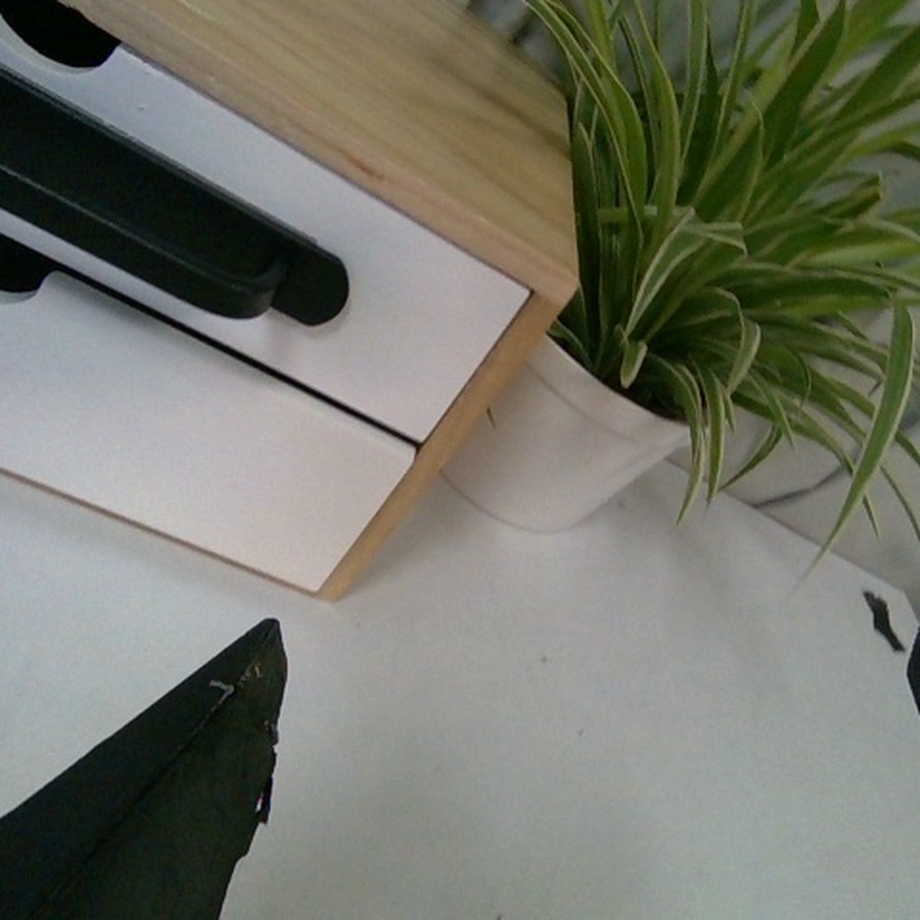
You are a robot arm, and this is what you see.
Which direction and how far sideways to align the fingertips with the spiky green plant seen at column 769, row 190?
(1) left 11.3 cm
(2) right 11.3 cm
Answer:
2
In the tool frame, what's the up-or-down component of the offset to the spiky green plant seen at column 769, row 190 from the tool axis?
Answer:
Up 0.1 cm
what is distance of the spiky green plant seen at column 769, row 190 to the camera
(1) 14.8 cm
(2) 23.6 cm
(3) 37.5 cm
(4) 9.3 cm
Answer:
3
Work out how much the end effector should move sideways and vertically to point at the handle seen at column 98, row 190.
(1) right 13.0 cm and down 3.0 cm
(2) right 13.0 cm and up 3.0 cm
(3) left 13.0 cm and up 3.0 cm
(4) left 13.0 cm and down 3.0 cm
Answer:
3
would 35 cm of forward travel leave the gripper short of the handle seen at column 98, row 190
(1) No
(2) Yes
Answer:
1
